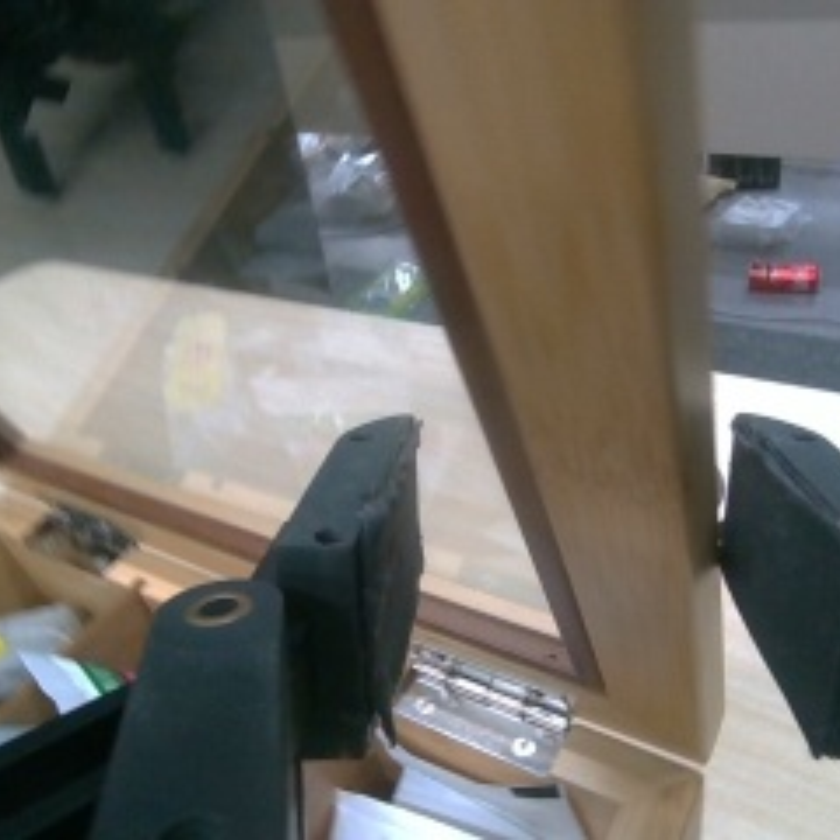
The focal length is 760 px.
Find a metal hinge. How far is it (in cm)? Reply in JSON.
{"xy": [463, 701], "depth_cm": 16.3}
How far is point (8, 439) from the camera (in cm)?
22.7
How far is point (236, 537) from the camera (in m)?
0.20
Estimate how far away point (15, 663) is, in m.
0.20
